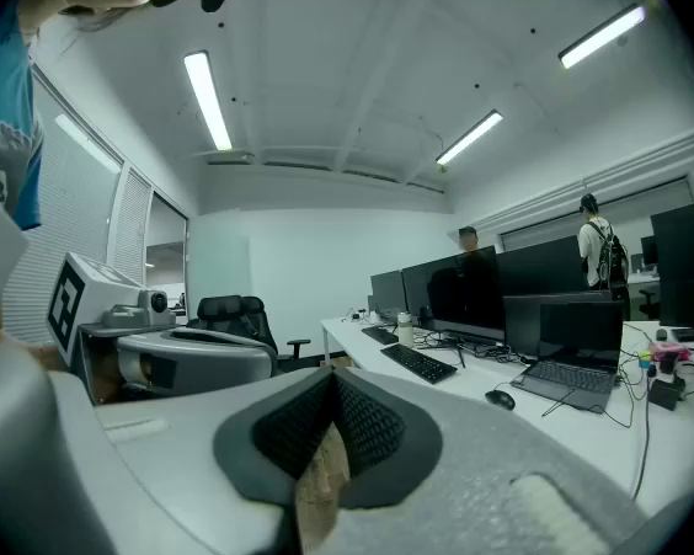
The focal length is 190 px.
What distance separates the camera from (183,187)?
1910 millimetres

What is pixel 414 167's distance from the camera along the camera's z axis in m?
3.203

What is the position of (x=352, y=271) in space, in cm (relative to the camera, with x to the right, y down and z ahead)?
(9.3, -10.2, 306.2)

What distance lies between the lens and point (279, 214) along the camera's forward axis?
2.813 metres

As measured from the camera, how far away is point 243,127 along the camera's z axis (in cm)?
197.1

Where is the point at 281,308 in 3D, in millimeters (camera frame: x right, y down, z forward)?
(-977, 461, 2648)

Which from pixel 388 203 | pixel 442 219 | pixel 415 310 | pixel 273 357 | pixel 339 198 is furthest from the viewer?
pixel 442 219

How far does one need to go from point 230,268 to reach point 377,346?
2.322 meters

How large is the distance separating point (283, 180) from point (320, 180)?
2.170ft

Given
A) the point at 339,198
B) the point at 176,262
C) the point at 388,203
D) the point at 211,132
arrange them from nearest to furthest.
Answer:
the point at 211,132, the point at 176,262, the point at 339,198, the point at 388,203

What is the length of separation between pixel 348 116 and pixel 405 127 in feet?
2.962

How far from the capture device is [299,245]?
285.1 cm

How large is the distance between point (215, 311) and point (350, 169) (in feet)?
11.092

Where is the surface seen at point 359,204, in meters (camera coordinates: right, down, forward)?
(0.246, -1.331, 3.286)

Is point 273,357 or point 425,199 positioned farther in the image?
point 425,199

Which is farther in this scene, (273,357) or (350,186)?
(350,186)

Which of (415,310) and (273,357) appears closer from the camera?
(273,357)

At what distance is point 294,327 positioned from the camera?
105.19 inches

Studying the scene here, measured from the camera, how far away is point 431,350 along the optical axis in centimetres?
90.9

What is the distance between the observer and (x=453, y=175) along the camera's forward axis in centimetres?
351.3

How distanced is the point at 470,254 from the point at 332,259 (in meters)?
2.444

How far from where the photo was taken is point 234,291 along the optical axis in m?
2.371

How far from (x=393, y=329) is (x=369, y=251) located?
1981mm
